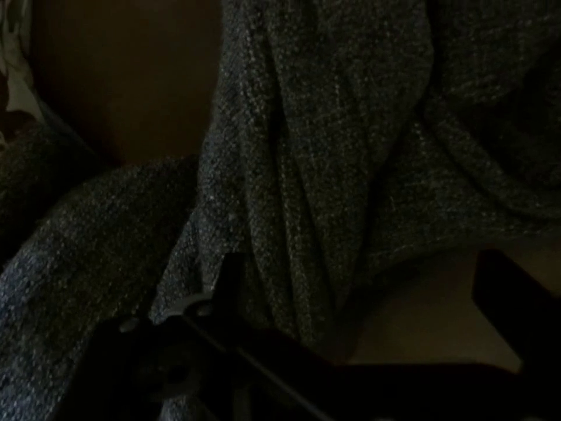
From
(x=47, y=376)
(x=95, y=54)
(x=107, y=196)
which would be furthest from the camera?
(x=95, y=54)

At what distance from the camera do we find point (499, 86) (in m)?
0.213

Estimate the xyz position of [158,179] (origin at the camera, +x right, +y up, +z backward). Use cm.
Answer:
(-7.2, 1.8, -25.1)

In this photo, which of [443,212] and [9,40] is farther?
[9,40]

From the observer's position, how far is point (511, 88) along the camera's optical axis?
0.714 feet

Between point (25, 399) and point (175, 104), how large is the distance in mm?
209

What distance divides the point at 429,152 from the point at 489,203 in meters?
0.041

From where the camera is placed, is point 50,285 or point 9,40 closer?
point 50,285

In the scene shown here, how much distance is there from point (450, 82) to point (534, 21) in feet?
0.152

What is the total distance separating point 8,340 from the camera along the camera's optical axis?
19.9 centimetres

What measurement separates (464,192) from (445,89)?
5.3cm

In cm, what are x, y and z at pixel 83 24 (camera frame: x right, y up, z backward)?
(-13.7, 12.9, -29.9)

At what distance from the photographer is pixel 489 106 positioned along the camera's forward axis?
0.727ft

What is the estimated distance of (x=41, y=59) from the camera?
317mm

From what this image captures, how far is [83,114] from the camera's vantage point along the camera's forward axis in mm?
335

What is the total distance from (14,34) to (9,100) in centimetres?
4.8

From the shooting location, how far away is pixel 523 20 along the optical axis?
208mm

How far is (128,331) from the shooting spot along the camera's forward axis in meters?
0.103

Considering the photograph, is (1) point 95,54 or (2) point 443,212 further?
(1) point 95,54

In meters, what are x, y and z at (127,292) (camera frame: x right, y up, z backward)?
(-0.079, -0.042, -0.221)

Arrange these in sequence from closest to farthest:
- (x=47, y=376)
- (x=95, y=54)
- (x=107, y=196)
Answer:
(x=47, y=376) < (x=107, y=196) < (x=95, y=54)

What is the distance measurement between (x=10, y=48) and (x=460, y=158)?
28.1 centimetres

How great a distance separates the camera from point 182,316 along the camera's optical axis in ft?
0.372
